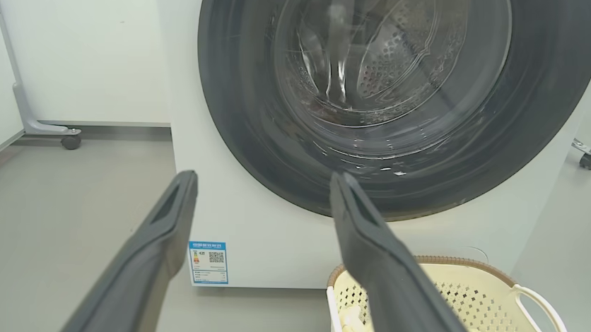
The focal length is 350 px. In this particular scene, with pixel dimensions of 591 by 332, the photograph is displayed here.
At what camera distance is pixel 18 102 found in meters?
1.055

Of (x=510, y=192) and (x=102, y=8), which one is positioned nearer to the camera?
(x=510, y=192)

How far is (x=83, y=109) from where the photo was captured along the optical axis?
1.138 metres

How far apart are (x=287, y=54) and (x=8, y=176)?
1.001 meters

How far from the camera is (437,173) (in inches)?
20.16

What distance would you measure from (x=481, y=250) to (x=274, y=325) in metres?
0.378

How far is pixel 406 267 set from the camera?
7.8cm

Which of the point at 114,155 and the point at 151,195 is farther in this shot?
the point at 114,155

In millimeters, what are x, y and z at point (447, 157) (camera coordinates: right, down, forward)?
(210, -12, 508)

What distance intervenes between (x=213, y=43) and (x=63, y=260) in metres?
0.610

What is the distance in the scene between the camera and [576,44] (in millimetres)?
419

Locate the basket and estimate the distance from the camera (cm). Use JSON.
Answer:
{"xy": [489, 301], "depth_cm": 59.1}

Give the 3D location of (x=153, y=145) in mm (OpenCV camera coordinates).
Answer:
(-489, -69, 1158)

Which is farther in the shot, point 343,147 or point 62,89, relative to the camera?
point 62,89

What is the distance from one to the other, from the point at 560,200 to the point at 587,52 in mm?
750

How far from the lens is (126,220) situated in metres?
0.825

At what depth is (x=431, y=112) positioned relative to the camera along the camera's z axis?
52.6 centimetres

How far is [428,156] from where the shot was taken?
0.515 metres
